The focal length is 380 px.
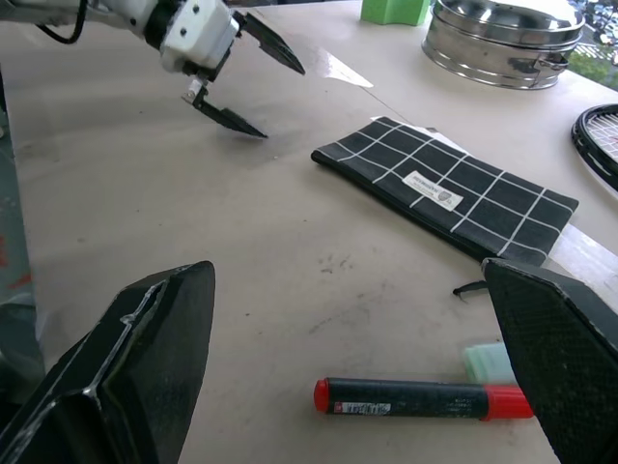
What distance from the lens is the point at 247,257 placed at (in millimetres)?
267

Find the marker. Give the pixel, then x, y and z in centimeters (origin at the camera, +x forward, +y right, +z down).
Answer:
(422,398), at (19.7, 6.2, 8.6)

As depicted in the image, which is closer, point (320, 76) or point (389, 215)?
point (389, 215)

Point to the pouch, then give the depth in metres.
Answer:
(446, 191), 0.333 metres

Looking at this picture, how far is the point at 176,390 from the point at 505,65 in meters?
0.604

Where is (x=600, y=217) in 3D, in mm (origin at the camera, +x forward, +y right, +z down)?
(335, 264, -14)

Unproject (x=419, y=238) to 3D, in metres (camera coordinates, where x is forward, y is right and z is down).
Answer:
(0.296, 0.090, 0.004)

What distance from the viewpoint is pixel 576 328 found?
0.066 metres

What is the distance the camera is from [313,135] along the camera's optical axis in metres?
0.386

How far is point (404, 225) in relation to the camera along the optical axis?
0.999 ft

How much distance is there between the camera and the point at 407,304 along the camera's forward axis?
0.823 feet

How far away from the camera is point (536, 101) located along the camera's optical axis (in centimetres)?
51.8

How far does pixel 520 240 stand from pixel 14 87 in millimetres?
513

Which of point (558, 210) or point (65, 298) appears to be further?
point (558, 210)

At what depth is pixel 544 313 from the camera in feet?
0.245

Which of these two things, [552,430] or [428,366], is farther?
[428,366]

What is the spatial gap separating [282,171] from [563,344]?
286mm

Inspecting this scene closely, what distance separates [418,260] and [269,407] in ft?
0.487

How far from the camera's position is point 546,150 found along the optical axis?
1.356 ft
